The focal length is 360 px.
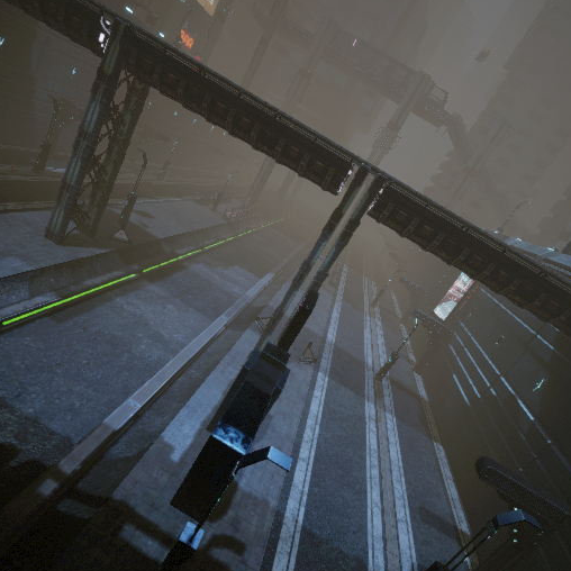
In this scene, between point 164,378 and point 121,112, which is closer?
point 164,378

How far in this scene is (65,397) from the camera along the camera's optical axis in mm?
14234

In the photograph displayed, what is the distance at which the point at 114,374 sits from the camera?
53.6ft

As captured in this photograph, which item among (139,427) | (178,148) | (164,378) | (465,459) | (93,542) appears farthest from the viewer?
(178,148)

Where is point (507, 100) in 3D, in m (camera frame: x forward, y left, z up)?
(64.56, -41.14, 34.26)

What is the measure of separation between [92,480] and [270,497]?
6.07 meters

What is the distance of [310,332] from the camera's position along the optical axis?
2793cm

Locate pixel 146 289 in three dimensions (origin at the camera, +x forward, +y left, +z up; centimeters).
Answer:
(2367, 895, -23)

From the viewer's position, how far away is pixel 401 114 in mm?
55166

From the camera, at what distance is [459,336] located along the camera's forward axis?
95.6 ft

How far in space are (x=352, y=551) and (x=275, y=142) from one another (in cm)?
1699

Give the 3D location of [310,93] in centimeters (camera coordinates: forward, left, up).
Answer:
(7011, -507, 3775)

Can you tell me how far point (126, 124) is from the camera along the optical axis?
20.9 meters

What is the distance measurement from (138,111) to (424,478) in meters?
25.6

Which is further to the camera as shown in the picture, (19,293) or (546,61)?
(546,61)

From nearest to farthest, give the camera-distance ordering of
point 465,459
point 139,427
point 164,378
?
1. point 139,427
2. point 164,378
3. point 465,459

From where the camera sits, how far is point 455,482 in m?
20.1

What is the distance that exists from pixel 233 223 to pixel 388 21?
51712mm

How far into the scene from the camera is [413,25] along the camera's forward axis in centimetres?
7599

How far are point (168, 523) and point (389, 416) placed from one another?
616 inches

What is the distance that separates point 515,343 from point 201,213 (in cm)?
3267

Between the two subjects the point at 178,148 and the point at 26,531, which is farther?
the point at 178,148

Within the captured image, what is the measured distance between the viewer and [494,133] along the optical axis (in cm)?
5334
